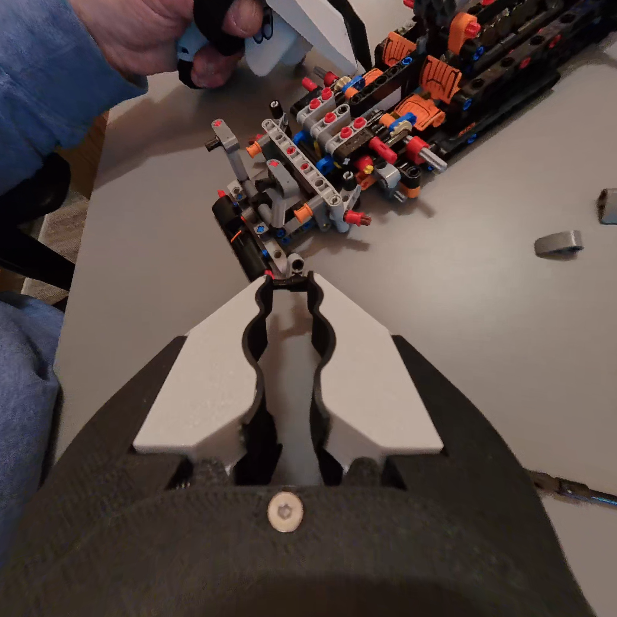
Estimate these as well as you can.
camera to the spot at pixel 614,411 distance pls
A rough figure will do. Spell it out.
Answer: twelve centimetres
Measure the spot at pixel 471,581 to the spot at pixel 459,20, straight line. A rough figure will do. Spell it out.
Answer: twenty centimetres
Can you tell how far the spot at pixel 471,581 is from the camera? A rough figure will do. Spell it out.
Answer: four centimetres
